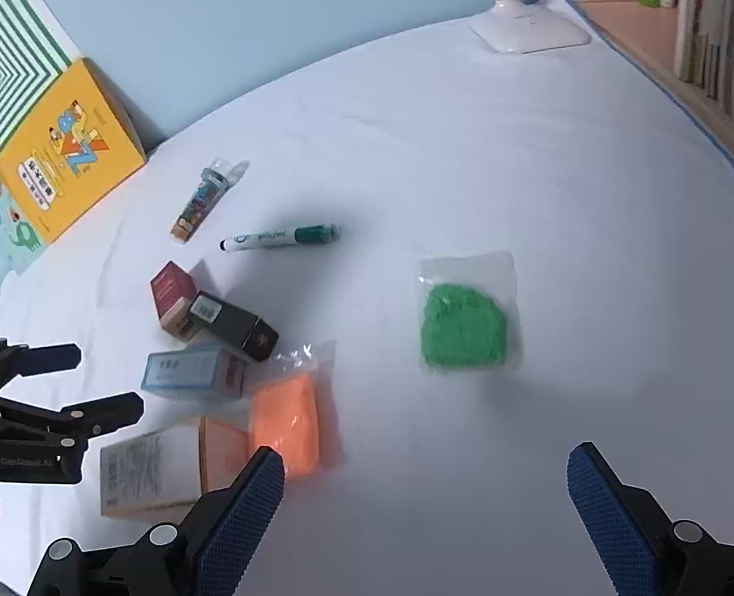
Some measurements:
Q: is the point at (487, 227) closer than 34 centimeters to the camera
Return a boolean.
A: true
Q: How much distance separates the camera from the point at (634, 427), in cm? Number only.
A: 16
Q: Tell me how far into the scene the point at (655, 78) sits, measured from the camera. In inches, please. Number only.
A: 11
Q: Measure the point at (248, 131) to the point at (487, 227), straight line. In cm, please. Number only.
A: 34
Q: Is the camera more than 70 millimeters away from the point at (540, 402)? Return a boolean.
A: true
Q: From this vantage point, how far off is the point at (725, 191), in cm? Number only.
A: 19
